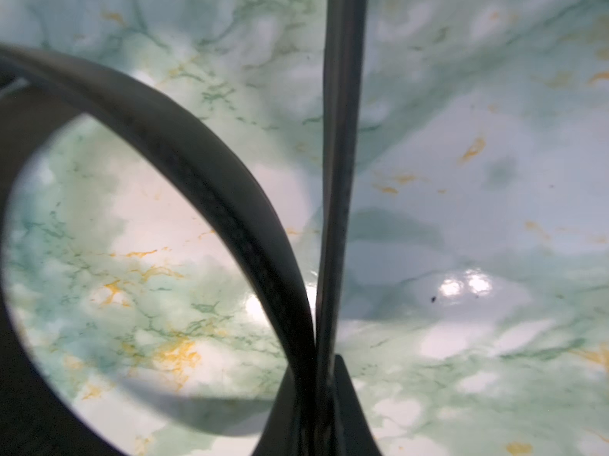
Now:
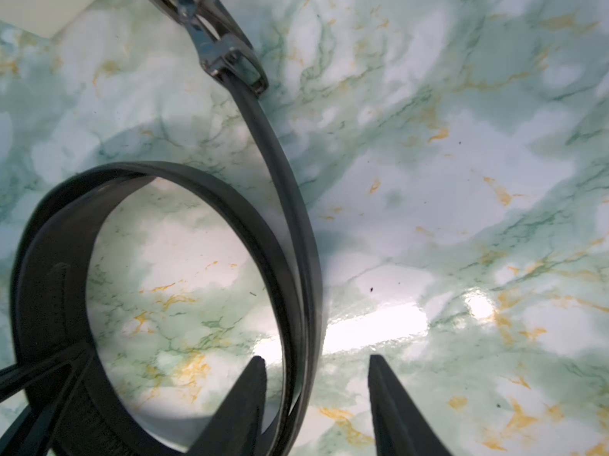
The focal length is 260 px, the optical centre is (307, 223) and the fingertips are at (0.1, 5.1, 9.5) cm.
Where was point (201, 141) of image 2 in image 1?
[198, 40]
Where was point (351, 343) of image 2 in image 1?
[389, 359]
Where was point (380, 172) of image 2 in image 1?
[489, 126]
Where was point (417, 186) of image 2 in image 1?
[546, 157]
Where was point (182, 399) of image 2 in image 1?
[165, 385]
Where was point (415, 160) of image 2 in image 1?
[556, 112]
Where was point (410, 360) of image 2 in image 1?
[467, 392]
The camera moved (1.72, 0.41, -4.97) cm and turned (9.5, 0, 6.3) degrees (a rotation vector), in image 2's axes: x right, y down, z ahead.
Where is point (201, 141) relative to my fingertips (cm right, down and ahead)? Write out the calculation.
Match in image 1: (198, 40)
Lens distortion: small
Corrected for the turn = (198, 40) rotated by (-9.5, 0, -6.3) degrees = (192, 110)
Shift in y = 110 - 141 = -31 px
Pixels from centre = 110 - 223 = -113 px
Depth = (focal length * move down - pixels from centre * move ahead) / shift = (260 * 0.41 - (-113) * (-4.97)) / (-31) = (106.6 - 561.61) / (-31) = -455.01 / (-31) = 14.7 cm
Right of the camera: about -6.0 cm
Down from the camera: about -4.4 cm
Offset = (right, down, depth) - fingertips = (-6.0, -4.4, 14.7) - (0.1, 5.1, 9.5) = (-6.1, -9.5, 5.2) cm
Between the fingers? no
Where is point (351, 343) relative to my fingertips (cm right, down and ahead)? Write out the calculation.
Match in image 1: (389, 359)
Lens distortion: small
Corrected for the turn = (389, 359) rotated by (-9.5, 0, -6.3) degrees = (416, 408)
Shift in x = 416 - 351 = 65 px
Pixels from centre = 416 - 307 = 109 px
Depth = (focal length * move right - pixels from centre * move ahead) / shift = (260 * 1.72 - 109 * (-4.97)) / 65 = (447.2 - (-541.73)) / 65 = 988.93 / 65 = 15.2 cm
Right of the camera: about 2.6 cm
Down from the camera: about 6.5 cm
Offset = (right, down, depth) - fingertips = (2.6, 6.5, 15.2) - (0.1, 5.1, 9.5) = (2.5, 1.4, 5.7) cm
Between the fingers? no
